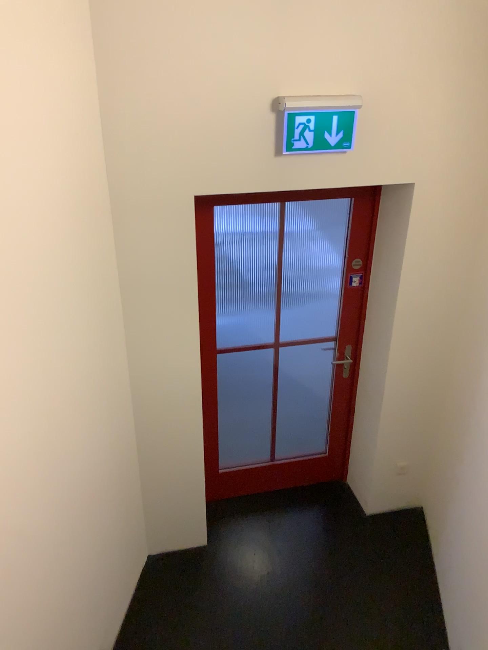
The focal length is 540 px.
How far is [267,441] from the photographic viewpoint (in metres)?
4.05

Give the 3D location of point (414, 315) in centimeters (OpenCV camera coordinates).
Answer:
(91, -2, 286)

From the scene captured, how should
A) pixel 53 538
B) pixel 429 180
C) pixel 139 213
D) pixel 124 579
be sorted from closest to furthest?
pixel 53 538, pixel 139 213, pixel 429 180, pixel 124 579

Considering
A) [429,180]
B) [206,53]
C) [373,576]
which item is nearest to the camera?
[206,53]

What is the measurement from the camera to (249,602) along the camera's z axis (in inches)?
114

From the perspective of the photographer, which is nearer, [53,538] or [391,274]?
[53,538]

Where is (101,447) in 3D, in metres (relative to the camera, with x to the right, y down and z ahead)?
(-0.61, 0.56, 2.34)

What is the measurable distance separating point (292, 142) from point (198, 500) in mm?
2017

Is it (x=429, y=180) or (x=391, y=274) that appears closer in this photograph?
(x=429, y=180)

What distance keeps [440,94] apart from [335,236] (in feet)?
5.25

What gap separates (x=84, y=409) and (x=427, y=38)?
2061 millimetres

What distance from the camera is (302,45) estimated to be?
2148mm

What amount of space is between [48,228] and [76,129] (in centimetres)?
42

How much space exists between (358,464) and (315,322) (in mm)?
1265

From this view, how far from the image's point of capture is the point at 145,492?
2.94m

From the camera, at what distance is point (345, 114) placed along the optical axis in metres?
2.27

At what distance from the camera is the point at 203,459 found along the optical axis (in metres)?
3.23

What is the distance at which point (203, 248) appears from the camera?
2496 mm

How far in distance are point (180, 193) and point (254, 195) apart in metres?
0.34

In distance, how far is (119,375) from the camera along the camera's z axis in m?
2.50

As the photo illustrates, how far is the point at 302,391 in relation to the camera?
4.35 metres

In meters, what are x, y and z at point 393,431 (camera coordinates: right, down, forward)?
(0.89, 0.67, 3.19)

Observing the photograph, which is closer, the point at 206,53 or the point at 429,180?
the point at 206,53
